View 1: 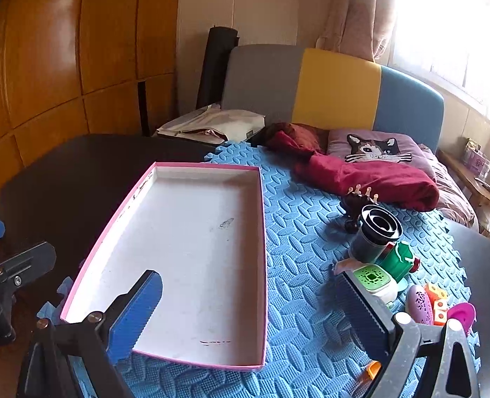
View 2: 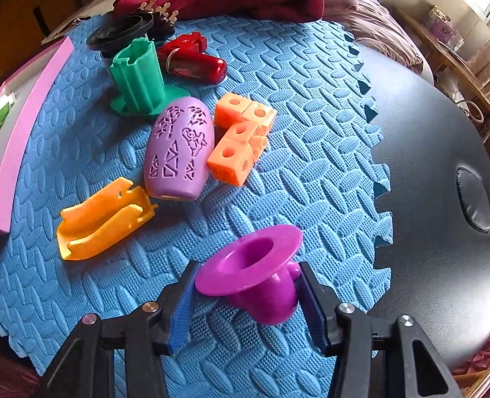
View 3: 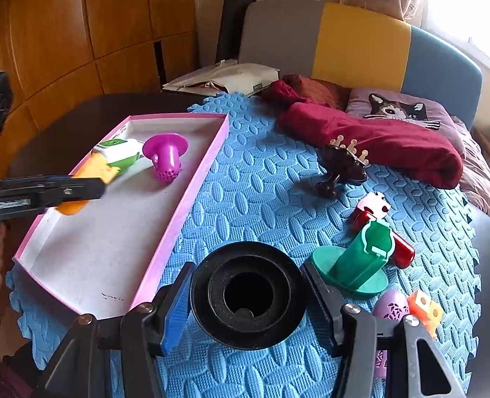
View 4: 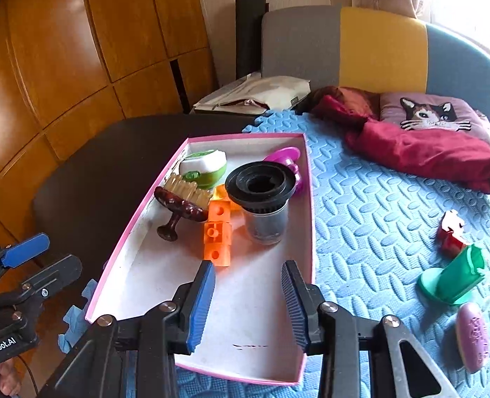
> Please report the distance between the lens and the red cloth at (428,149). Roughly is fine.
The estimated depth of the red cloth at (428,149) from the camera is 0.24 m.
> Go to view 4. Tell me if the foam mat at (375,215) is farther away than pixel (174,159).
no
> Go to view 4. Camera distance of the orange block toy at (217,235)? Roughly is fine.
The z-distance from the camera to the orange block toy at (217,235) is 0.19 m.
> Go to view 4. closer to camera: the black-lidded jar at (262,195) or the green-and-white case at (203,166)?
Between the green-and-white case at (203,166) and the black-lidded jar at (262,195), the nearer to the camera turns out to be the black-lidded jar.
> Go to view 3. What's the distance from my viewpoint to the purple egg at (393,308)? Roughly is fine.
Looking through the camera, the purple egg at (393,308) is about 0.12 m away.
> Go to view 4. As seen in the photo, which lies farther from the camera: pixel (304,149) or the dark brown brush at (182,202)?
Between pixel (304,149) and the dark brown brush at (182,202), the more distant from the lens is pixel (304,149).
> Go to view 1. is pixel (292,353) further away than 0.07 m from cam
yes
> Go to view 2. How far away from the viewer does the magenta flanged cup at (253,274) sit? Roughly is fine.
Judging by eye, the magenta flanged cup at (253,274) is 0.08 m from the camera.
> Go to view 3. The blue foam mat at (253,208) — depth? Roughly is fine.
The range from the camera to the blue foam mat at (253,208) is 0.22 m.
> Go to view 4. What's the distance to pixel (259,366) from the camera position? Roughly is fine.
Pixel (259,366) sits 0.13 m from the camera.
